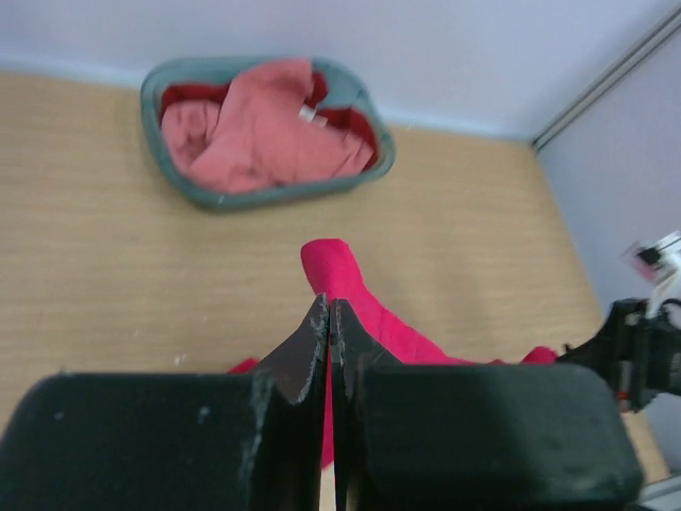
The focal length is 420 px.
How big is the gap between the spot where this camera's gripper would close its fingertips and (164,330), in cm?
43.5

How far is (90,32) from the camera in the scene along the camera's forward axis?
23.72 inches

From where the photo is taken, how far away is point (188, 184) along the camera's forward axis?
1.722ft

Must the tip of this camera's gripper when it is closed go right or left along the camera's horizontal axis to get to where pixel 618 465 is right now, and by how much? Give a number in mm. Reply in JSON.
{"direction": "right", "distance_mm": 23}

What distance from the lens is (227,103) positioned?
2.022ft

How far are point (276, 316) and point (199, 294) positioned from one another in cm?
10.6

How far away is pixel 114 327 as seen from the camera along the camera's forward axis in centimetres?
50.1

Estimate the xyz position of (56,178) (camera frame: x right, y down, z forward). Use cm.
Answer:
(-38.2, -10.7, 55.5)

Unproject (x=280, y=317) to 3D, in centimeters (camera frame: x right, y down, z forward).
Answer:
(-8.4, 8.3, 57.8)

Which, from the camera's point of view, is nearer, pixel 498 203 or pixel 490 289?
pixel 490 289

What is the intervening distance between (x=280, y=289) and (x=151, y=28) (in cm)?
42.9

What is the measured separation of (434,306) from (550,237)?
1.148ft

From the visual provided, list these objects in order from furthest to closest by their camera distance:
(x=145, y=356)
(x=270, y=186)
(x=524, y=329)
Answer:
(x=524, y=329), (x=270, y=186), (x=145, y=356)

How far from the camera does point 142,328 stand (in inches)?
20.12

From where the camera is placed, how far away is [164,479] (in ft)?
0.094

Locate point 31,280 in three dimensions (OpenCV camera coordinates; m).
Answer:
(-0.369, 0.027, 0.492)

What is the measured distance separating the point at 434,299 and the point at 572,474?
26.33 inches

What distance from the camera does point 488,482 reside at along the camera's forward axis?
0.095 ft

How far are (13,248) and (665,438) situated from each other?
41.32 inches

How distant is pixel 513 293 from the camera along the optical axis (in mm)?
748

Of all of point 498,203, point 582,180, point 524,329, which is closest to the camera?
point 524,329

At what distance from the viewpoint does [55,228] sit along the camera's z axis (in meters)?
0.527

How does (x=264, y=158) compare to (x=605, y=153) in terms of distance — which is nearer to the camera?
(x=264, y=158)

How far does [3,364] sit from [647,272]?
0.653m

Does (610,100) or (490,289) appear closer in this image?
(490,289)

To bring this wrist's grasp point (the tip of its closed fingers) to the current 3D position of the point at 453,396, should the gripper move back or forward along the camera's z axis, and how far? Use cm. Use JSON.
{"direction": "back", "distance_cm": 11.6}

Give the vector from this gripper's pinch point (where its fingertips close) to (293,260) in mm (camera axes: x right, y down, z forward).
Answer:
(-69, -15, 475)
